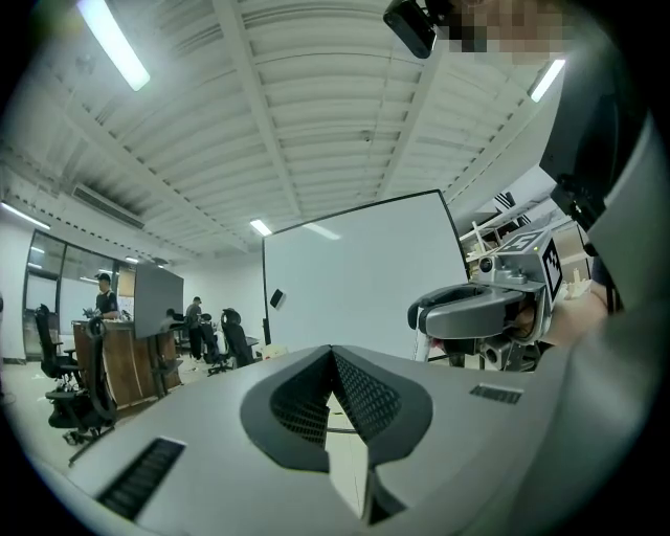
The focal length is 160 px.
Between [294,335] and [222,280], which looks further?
[222,280]

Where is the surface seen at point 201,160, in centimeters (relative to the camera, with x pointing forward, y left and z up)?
(140.9, 161.3, 128.7)

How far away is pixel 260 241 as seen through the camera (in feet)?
13.515

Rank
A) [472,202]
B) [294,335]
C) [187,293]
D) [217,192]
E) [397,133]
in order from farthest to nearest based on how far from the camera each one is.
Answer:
[187,293] → [472,202] → [217,192] → [397,133] → [294,335]

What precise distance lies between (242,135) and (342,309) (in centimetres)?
199.6

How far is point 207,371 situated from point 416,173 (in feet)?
17.731

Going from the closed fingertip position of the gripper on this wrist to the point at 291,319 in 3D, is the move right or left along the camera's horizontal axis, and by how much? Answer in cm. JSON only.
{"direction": "left", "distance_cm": 25.4}

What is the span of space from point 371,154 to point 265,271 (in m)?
2.038

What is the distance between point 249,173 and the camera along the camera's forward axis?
73.15 inches

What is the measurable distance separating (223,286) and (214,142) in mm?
3731

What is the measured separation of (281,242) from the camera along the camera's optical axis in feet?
3.407

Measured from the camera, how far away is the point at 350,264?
0.876 meters

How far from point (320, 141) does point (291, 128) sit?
1.275ft

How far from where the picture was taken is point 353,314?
2.708ft

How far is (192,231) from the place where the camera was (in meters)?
2.886

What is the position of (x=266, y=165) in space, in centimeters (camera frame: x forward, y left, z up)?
(181.6, 86.9, 131.2)

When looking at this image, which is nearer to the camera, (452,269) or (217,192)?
(452,269)

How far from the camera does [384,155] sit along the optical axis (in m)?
1.909

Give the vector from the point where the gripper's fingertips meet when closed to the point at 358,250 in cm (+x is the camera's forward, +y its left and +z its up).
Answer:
(76.5, -14.1, 13.1)

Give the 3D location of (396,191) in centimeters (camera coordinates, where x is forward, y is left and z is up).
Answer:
(278.6, -124.8, 142.9)

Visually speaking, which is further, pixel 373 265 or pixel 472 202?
pixel 472 202

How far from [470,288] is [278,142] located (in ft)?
6.908

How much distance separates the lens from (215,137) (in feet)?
3.931

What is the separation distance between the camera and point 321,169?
2067mm

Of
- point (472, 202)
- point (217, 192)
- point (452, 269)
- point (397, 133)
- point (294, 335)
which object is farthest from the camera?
point (472, 202)

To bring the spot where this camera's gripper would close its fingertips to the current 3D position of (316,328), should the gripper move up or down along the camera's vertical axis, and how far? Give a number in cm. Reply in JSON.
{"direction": "down", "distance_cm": 31.3}

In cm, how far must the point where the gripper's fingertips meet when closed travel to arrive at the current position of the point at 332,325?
79.0
